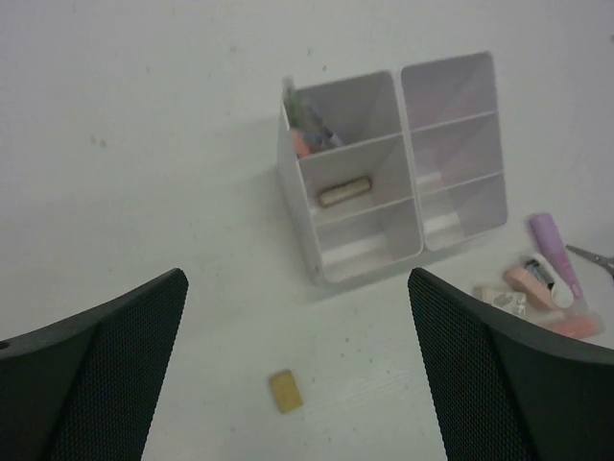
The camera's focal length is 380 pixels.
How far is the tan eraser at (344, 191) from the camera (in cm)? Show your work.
True span ≈ 5.7 cm
Endpoints: (319, 201), (370, 182)
Span in the image = √((370 - 319)² + (201 - 182)²) = 54 px
Distance = focal length × true span / span in the image = 380 × 5.7 / 54 = 40.1 cm
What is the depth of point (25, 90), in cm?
38.2
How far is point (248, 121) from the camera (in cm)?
41.3
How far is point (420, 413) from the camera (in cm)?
37.1
